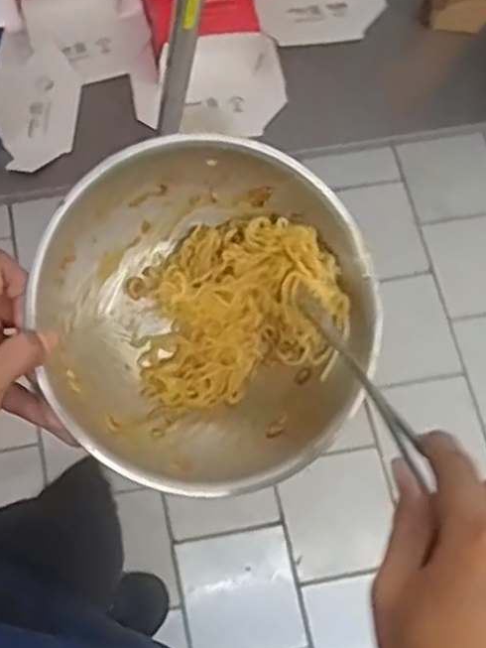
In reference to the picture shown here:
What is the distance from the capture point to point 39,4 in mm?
1339

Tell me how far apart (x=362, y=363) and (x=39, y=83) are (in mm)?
1108

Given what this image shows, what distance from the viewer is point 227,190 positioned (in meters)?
0.464

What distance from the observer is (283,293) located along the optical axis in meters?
0.449

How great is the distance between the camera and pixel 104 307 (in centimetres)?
46.5

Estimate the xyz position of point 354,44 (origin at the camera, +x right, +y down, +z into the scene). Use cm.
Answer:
(22.8, -58.3, 153.3)

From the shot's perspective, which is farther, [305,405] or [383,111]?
[383,111]

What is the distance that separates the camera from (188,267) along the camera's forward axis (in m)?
0.468

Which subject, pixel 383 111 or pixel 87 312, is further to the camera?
pixel 383 111

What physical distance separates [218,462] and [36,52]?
121.0cm

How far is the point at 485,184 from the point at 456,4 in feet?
1.224

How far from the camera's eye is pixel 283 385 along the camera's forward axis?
479mm

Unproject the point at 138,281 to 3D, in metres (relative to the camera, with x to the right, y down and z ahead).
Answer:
(-0.068, -0.028, 0.471)

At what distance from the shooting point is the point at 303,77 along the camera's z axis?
1563 millimetres

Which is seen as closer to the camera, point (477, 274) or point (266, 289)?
point (266, 289)

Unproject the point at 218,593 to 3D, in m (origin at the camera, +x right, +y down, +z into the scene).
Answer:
(-0.053, 0.483, 1.414)

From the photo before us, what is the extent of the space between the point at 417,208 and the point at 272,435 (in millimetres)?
1239

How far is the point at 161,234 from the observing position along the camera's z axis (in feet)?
1.577

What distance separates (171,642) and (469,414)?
700 mm

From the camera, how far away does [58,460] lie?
1.406 meters

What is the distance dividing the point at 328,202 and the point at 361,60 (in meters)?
1.245
